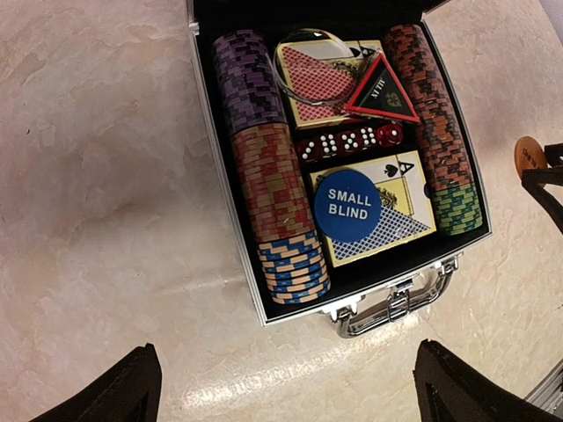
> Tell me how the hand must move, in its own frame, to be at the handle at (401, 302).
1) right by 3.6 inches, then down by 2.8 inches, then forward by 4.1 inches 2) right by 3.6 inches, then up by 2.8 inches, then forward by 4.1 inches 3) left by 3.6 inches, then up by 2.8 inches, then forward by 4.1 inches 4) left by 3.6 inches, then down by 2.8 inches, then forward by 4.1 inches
1) right by 3.6 inches, then down by 2.8 inches, then forward by 4.1 inches
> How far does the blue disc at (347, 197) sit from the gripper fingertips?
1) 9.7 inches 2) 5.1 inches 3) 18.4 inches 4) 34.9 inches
2) 5.1 inches
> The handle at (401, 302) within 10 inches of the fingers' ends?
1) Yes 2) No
1) Yes
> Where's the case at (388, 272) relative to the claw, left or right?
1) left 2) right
2) right
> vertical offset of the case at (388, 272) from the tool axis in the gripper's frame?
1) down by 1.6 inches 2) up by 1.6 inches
1) down by 1.6 inches
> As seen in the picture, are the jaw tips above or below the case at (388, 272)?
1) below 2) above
1) below
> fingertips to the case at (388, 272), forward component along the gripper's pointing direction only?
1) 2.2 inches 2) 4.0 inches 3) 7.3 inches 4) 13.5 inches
2) 4.0 inches
